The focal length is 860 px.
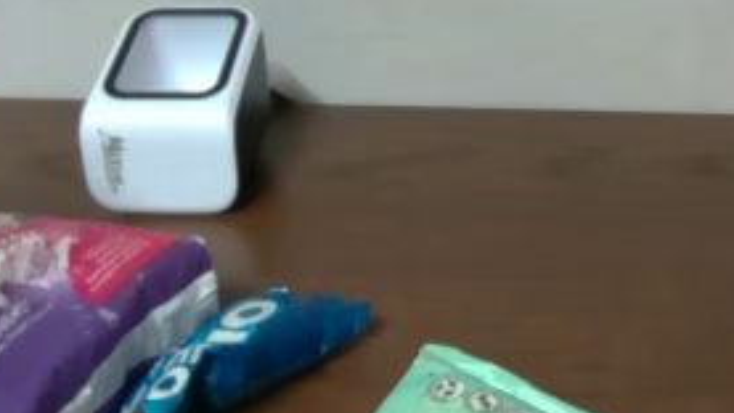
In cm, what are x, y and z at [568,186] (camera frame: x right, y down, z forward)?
(12.1, -1.2, 50.4)

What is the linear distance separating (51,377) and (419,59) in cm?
37.2

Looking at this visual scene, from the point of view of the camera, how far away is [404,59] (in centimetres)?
60.9

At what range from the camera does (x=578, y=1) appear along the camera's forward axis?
56.3 cm

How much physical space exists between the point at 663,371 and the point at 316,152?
28.5 centimetres

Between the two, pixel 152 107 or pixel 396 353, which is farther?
pixel 152 107

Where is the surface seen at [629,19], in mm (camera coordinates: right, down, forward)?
(176, -125, 562)

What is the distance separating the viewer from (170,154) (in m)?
0.487

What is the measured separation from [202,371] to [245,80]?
8.76 inches

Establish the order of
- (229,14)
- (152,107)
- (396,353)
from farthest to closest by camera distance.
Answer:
1. (229,14)
2. (152,107)
3. (396,353)

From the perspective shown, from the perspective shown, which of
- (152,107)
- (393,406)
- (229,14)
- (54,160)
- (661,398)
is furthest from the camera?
(54,160)

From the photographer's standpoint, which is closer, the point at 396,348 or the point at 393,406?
the point at 393,406

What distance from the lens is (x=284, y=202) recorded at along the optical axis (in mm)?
513

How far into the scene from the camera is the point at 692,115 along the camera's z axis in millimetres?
579

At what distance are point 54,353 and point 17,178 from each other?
0.932 ft

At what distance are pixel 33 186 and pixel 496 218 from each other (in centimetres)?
28.7

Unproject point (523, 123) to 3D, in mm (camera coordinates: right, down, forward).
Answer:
(109, -58, 589)

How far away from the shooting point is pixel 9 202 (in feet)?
1.764

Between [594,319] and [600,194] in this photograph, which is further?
[600,194]

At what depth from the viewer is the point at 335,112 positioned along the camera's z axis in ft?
2.045

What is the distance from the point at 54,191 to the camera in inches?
21.43

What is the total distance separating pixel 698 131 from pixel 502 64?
0.141m

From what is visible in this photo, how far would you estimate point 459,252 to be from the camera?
45.2cm
